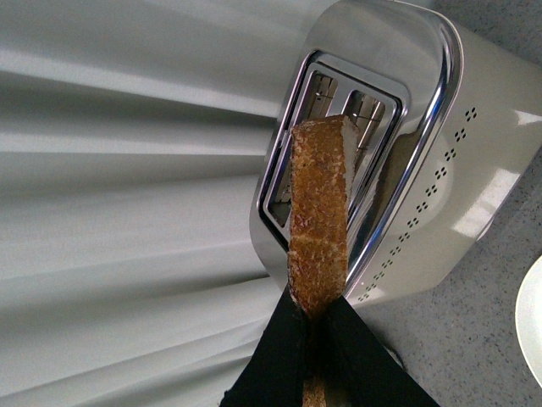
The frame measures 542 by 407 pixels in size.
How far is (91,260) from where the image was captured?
35.8 cm

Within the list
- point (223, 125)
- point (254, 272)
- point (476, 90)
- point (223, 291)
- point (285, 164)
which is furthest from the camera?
point (254, 272)

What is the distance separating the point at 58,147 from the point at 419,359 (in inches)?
17.77

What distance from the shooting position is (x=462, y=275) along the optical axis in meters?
0.356

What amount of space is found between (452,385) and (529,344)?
0.365ft

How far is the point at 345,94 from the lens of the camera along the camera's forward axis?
247mm

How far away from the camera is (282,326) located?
75 mm

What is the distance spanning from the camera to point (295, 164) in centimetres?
8.4

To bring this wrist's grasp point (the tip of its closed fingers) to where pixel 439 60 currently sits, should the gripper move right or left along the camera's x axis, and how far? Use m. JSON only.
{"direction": "right", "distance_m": 0.086}

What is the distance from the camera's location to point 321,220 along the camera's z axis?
81mm

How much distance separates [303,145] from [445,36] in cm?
15.8

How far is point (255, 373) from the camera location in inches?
2.46

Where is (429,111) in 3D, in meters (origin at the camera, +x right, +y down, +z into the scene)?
(0.092, -0.056, 0.194)

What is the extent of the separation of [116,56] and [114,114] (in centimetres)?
5.6

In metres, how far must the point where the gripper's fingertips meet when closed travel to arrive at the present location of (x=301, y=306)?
0.019

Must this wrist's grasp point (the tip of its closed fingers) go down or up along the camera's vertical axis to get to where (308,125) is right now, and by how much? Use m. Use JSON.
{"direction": "up", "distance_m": 0.043}

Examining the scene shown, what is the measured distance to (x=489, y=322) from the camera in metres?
0.335

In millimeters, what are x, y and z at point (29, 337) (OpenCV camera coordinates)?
(-272, 146, 375)

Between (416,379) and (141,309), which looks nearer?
(416,379)

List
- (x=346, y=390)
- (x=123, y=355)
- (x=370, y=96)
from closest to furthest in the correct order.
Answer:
(x=346, y=390)
(x=370, y=96)
(x=123, y=355)

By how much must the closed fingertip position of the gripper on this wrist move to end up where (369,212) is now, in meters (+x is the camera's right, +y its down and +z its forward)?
(0.059, -0.019, 0.129)

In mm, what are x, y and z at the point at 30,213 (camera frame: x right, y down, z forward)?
(-224, 5, 311)

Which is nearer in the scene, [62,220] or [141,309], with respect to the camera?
[62,220]

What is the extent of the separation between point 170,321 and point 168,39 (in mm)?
353

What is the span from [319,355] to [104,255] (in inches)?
13.37

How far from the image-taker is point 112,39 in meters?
0.294
